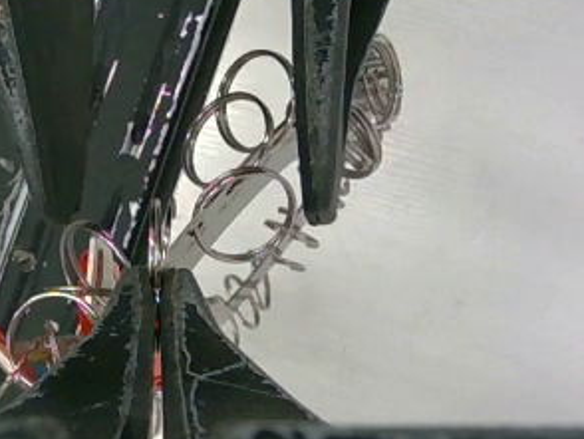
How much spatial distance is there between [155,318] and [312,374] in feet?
0.922

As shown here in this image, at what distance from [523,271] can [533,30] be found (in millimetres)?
124

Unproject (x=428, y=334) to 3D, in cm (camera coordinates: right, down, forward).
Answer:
(6.4, 5.5, 39.1)

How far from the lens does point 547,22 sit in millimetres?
416

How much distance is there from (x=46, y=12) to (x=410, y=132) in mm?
289

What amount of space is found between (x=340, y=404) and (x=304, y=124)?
275 millimetres

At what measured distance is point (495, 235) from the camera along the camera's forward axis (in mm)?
399

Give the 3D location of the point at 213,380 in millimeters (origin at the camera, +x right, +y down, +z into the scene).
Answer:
(-9, 19, 91)

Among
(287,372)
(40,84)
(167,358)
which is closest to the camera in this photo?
(167,358)

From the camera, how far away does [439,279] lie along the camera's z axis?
0.395m

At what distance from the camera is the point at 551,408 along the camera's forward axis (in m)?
0.386

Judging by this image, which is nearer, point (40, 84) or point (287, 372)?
point (40, 84)

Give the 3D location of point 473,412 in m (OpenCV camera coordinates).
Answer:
(0.084, 0.091, 0.385)

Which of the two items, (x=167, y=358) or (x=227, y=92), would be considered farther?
(x=227, y=92)

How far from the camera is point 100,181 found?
401mm

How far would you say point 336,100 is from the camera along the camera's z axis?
0.130 meters

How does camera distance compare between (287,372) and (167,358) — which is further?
(287,372)

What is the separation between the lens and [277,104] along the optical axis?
1.344 feet

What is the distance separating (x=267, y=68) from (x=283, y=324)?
0.134 meters

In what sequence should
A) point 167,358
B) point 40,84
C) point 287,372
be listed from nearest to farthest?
point 167,358 < point 40,84 < point 287,372

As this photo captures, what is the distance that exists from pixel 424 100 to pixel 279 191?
0.088 metres

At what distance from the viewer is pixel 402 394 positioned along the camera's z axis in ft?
1.267

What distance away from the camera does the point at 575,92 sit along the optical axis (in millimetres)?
411
